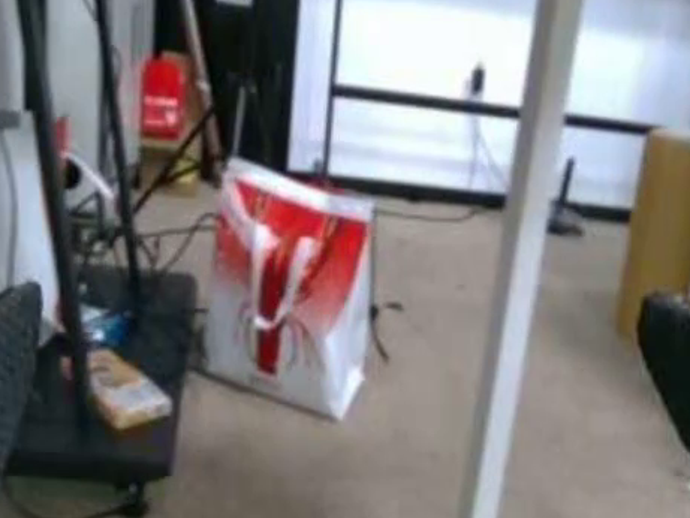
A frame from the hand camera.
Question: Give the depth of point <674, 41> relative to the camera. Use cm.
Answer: I'd say 310.9 cm.

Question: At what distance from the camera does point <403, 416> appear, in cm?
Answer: Roughly 141.0 cm from the viewpoint.

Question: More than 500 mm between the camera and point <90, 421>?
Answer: Yes.

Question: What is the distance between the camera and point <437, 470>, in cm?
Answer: 125.7 cm or so.

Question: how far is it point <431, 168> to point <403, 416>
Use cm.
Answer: roughly 179.0 cm

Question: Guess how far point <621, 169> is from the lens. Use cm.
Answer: Its depth is about 317.4 cm.

